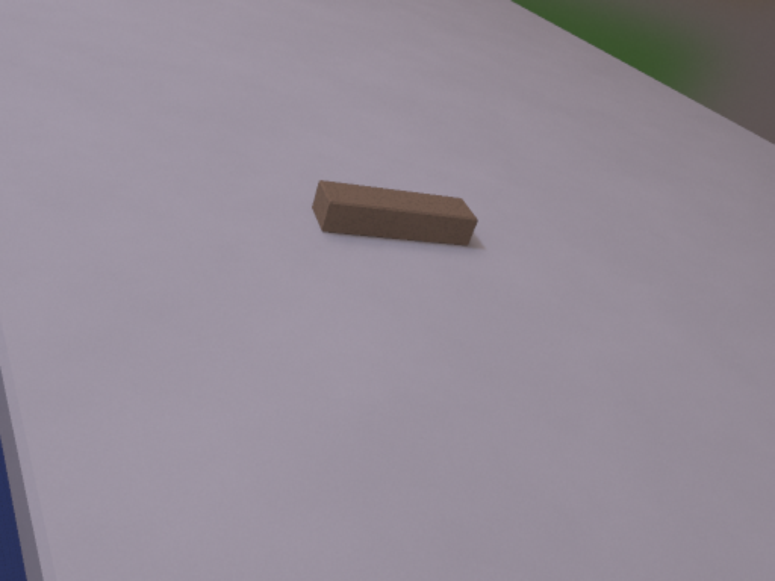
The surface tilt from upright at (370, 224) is 0 deg.
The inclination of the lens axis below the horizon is 32 deg.
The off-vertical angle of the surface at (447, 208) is 89 deg.
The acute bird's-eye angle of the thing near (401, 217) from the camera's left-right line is 18 deg.
